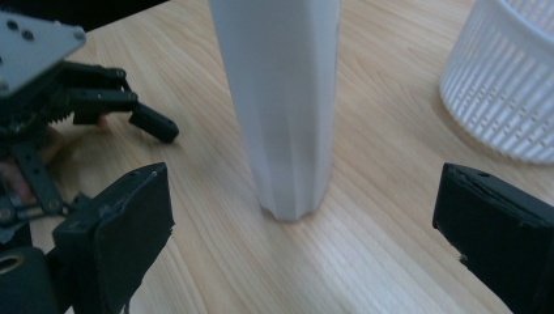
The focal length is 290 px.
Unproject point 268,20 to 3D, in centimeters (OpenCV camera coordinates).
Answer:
(-0.3, -4.9, 10.1)

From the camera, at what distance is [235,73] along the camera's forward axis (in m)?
0.124

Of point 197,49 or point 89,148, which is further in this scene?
point 197,49

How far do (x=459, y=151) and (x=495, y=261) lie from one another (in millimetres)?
186

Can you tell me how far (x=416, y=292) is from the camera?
0.554ft

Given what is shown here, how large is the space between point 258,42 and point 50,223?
0.223 m

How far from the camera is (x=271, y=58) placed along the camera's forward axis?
11.3 centimetres

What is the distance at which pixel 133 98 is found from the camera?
23.1cm

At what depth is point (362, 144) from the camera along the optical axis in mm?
238

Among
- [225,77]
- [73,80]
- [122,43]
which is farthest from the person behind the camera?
[122,43]

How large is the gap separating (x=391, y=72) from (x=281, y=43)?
0.715 ft

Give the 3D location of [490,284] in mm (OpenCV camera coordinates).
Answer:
(53, 31, 69)

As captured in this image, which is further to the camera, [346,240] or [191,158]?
[191,158]

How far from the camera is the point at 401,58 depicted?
0.301 metres

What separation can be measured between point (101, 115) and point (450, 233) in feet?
0.835

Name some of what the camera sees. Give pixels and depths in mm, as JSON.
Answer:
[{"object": "bottle", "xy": [281, 98], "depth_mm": 127}]

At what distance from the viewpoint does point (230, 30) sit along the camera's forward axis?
10.9 centimetres

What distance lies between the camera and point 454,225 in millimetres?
79
